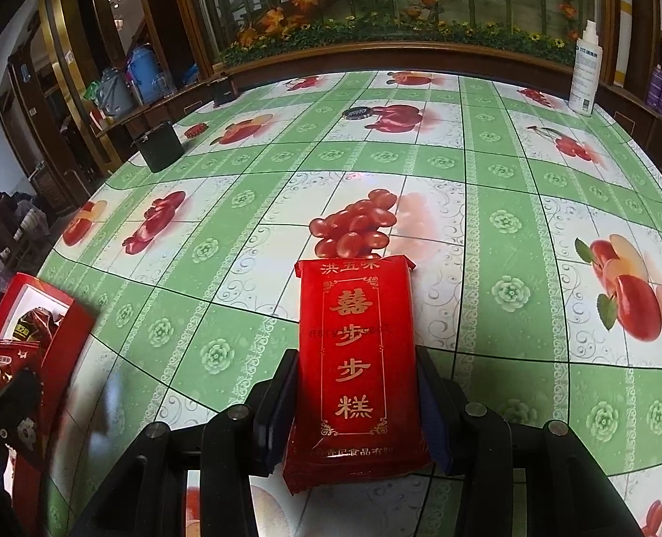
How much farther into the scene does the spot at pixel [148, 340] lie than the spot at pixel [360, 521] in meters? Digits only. 0.077
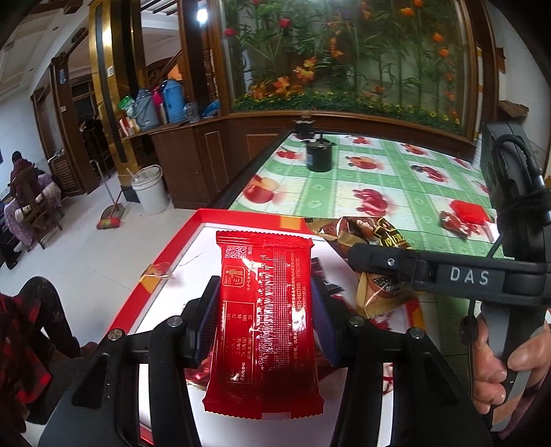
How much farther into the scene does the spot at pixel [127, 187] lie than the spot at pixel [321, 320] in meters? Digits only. 1.816
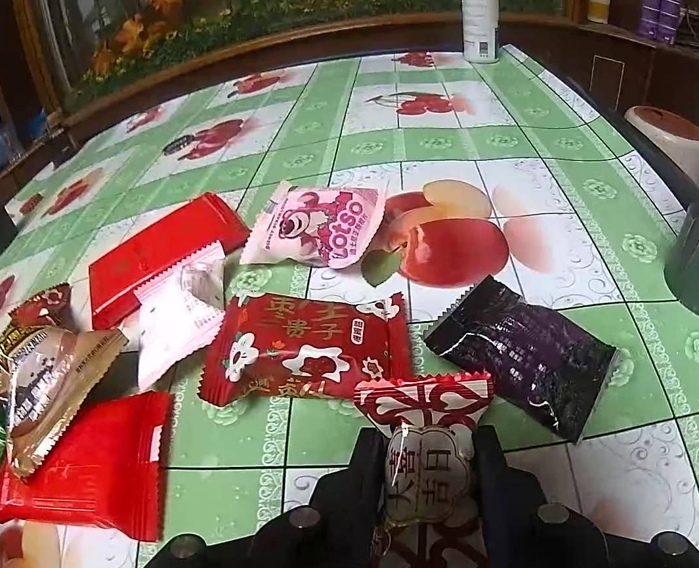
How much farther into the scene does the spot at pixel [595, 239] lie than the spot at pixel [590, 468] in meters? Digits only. 0.076
